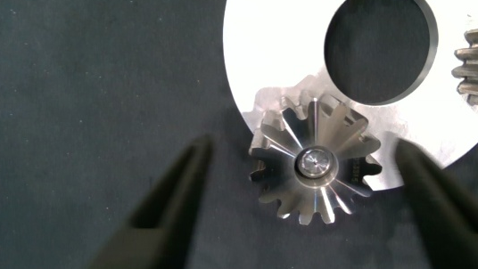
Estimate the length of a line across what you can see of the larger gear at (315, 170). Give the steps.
True size ≈ 4.4 cm
Edge pixels: (311, 101), (319, 213)
Size in the image = √((319 - 311)² + (213 - 101)²) = 112 px
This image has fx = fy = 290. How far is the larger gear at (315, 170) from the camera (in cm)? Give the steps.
Depth = focal length × true size / size in the image = 290 × 4.4 / 112 = 11.4 cm
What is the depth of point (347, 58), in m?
0.14
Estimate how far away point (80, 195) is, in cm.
15.7
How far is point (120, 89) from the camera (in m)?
0.14
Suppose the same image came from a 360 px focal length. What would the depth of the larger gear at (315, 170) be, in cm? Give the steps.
Depth = focal length × true size / size in the image = 360 × 4.4 / 112 = 14.1 cm
